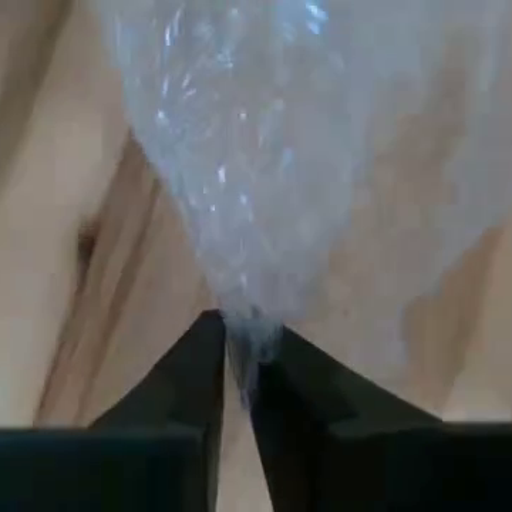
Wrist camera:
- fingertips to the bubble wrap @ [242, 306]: 0.008 m
